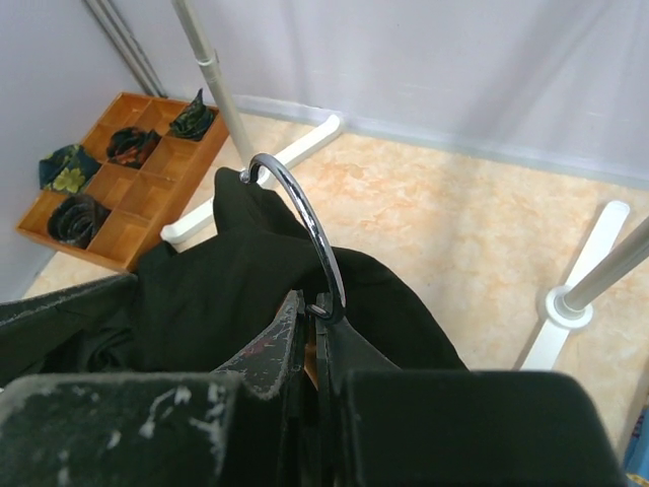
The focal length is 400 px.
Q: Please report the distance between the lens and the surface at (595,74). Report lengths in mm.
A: Roughly 514 mm from the viewpoint.
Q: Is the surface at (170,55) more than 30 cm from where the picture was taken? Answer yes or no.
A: yes
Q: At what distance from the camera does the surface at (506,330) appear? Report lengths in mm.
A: 522 mm or so.
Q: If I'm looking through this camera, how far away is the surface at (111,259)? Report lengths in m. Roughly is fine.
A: Around 0.67 m.
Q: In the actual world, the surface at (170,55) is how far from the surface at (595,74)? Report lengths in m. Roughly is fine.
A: Close to 0.74 m.
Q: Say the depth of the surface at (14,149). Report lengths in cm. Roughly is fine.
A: Depth: 67 cm.
